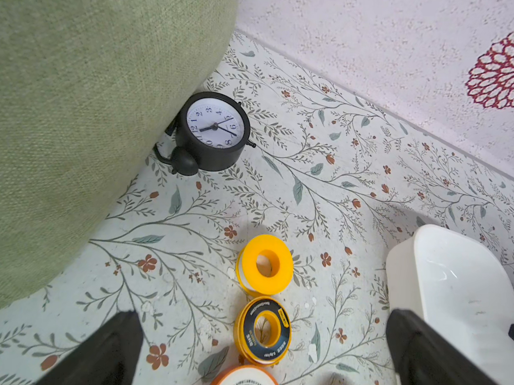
Prompt: The gripper should steer clear of the black-faced spool near <263, 334>. Does that mean moving down or up in the image?
Response: up

Prompt: If the robot picked up the plain yellow spool near <265, 261>, which way would it have to carry it in the image to reach the black-faced spool near <263, 334>, down or up?
Response: down

